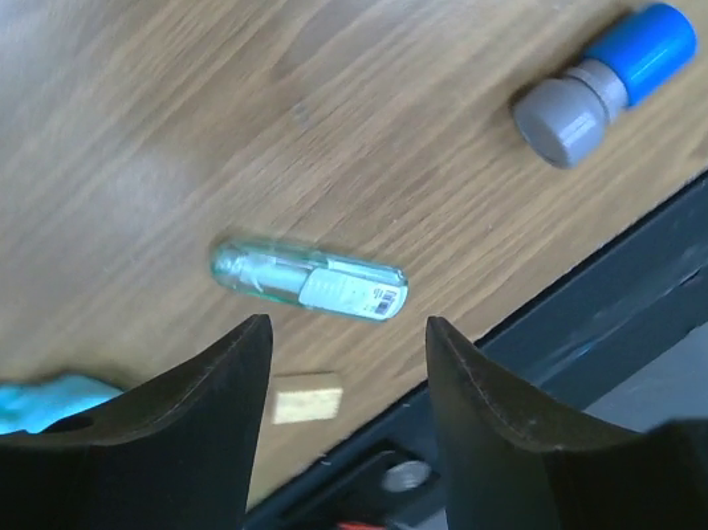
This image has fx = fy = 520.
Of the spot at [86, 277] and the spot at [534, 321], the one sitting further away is the spot at [534, 321].
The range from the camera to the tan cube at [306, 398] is 251 mm.
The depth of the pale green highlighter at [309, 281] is 210 mm.
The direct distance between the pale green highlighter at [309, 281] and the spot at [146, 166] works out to 74 mm.
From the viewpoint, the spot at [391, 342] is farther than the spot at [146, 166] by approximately 88 mm.
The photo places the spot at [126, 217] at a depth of 186 mm.
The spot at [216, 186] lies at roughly 189 mm from the camera.
